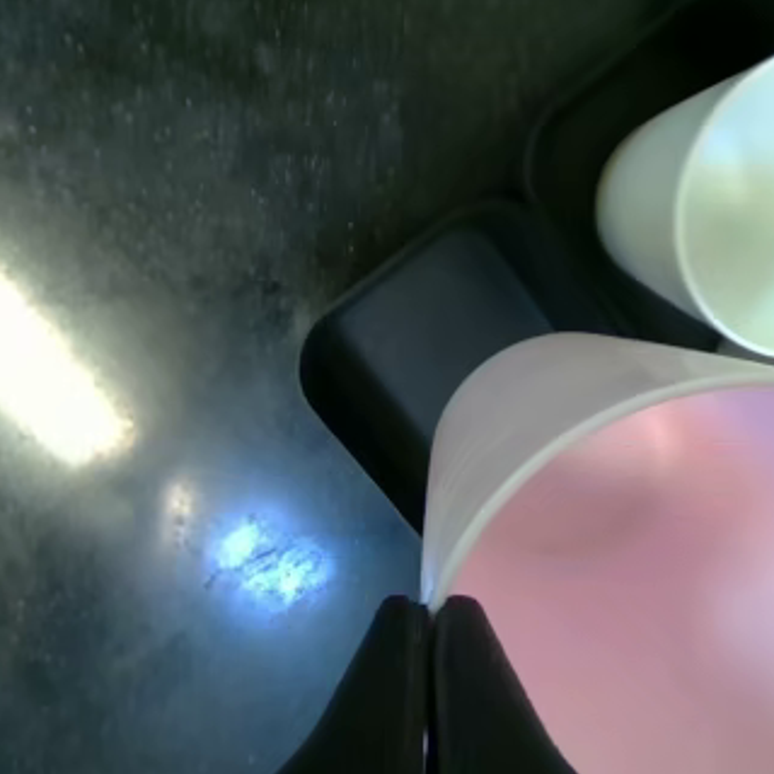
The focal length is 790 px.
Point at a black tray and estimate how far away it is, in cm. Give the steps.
Position in the image: (477, 289)
Opposite edges: (348, 446), (550, 244)
Size in the image = sqrt((550 - 348)^2 + (446 - 244)^2) = 286 px
Physical size ≈ 10.1 cm
Depth = focal length * physical size / size in the image = 790 * 10.1 / 286 = 27.9 cm
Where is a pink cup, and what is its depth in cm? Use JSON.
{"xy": [734, 559], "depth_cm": 15.2}
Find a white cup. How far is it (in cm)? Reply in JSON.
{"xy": [760, 264], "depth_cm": 22.7}
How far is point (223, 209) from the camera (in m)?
0.26
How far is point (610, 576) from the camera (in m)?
0.17
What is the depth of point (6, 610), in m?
0.27
